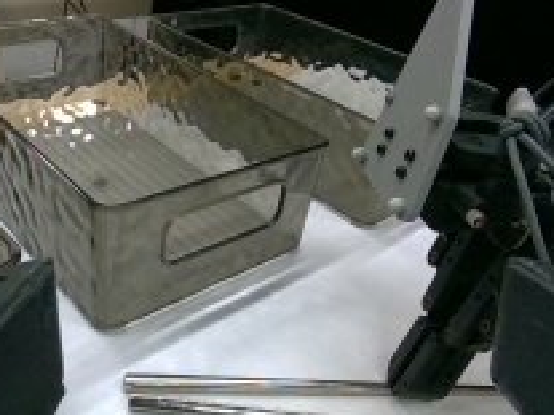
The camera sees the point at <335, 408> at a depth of 0.276 m.
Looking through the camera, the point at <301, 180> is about 0.339 m away.
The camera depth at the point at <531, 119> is 0.201 m.
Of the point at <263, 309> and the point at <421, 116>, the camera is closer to the point at <421, 116>.
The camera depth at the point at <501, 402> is 0.298 m.
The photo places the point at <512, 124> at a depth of 0.198 m.
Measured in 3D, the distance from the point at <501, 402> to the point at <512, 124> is 0.166 m.
